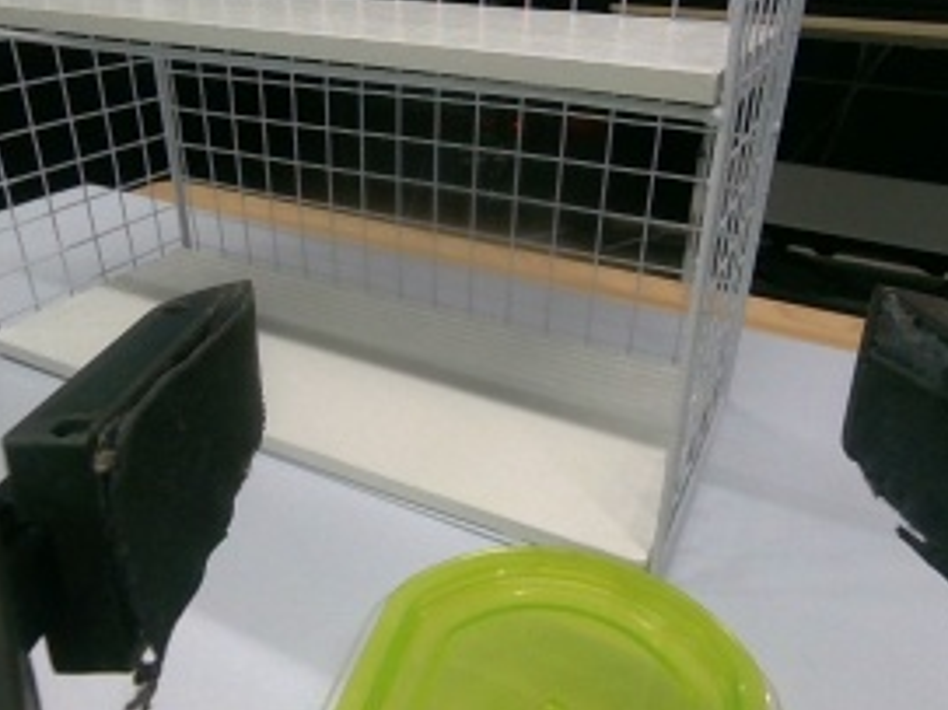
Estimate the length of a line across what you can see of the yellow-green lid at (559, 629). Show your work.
Real size ≈ 9.8 cm
Endpoints: (369, 629), (729, 629)
Apparent size = 729 - 369 = 360 px
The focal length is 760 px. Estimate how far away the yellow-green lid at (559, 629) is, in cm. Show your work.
Depth = focal length × real size / apparent size = 760 × 9.8 / 360 = 20.7 cm
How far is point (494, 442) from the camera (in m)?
0.359
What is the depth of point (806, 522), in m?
0.333
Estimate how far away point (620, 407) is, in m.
0.388
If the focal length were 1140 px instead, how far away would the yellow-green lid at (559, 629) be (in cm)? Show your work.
Depth = focal length × real size / apparent size = 1140 × 9.8 / 360 = 31.0 cm
